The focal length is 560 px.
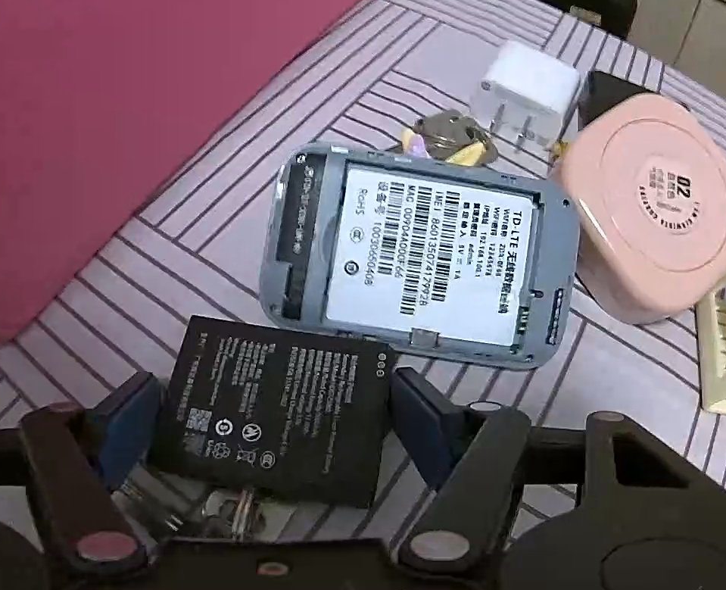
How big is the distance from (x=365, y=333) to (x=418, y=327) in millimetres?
16

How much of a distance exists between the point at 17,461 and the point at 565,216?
16.4 centimetres

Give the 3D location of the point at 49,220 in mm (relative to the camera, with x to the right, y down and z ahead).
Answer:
(-92, -21, 148)

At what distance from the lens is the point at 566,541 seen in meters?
0.060

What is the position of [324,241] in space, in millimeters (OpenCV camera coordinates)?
(-12, -16, 170)

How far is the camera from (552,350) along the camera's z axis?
0.173m

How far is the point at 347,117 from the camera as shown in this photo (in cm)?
23.2

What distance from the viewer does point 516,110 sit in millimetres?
227

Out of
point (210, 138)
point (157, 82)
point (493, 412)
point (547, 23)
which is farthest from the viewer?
point (547, 23)

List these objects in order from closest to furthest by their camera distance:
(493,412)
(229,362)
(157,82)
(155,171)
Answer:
1. (493,412)
2. (229,362)
3. (157,82)
4. (155,171)

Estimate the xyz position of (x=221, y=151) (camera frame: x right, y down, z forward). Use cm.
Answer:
(-5.5, -5.7, 21.4)

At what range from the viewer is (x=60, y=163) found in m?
0.139

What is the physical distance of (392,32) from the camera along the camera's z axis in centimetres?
27.1

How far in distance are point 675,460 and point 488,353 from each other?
0.094 m

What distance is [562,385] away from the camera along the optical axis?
0.175 metres

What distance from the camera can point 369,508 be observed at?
13.4cm

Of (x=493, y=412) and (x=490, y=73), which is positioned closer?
(x=493, y=412)

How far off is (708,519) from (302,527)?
11.1 centimetres

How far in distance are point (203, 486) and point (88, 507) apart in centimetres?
8.0

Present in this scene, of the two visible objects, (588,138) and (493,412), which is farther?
(588,138)

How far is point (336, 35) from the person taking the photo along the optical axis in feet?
0.865

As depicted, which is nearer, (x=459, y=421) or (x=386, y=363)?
(x=459, y=421)

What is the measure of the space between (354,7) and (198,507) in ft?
0.851
